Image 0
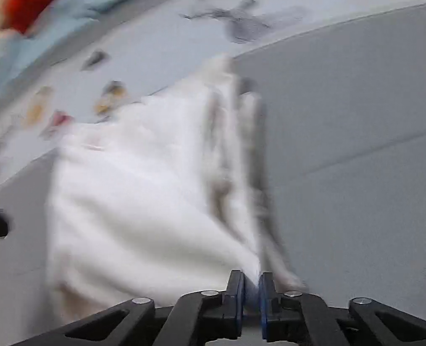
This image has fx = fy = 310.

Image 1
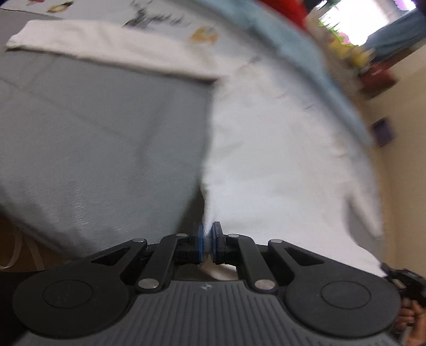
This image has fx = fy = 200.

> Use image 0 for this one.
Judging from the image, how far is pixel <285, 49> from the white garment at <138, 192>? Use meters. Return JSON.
{"result_m": 0.277}
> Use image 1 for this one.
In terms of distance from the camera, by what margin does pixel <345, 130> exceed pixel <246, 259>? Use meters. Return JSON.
{"result_m": 0.724}
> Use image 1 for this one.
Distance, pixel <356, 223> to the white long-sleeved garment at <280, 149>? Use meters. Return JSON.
{"result_m": 0.454}
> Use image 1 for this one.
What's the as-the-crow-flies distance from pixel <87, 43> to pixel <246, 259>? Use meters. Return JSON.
{"result_m": 0.414}
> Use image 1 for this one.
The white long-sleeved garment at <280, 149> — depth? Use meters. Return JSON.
{"result_m": 0.410}
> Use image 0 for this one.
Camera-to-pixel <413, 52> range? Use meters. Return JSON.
{"result_m": 0.299}
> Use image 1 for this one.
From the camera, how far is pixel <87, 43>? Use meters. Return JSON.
{"result_m": 0.252}
